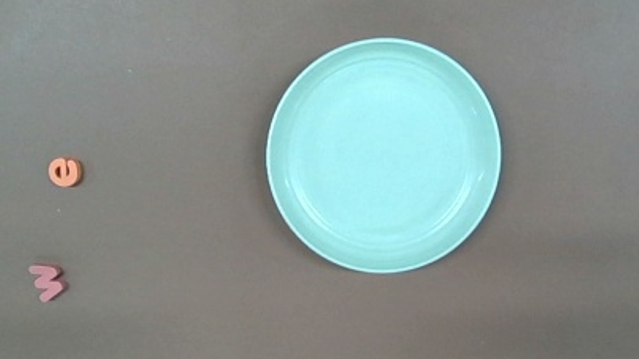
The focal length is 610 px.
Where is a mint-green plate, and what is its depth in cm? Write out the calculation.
Location: (381, 153)
Edges: (266, 155), (499, 155)
Span in the image = 499 - 266 = 233 px
True span ≈ 19.7 cm
Depth = focal length · true span / span in the image = 610 · 19.7 / 233 = 51.6 cm
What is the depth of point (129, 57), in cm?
51.8
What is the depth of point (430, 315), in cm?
57.1
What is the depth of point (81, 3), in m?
0.51
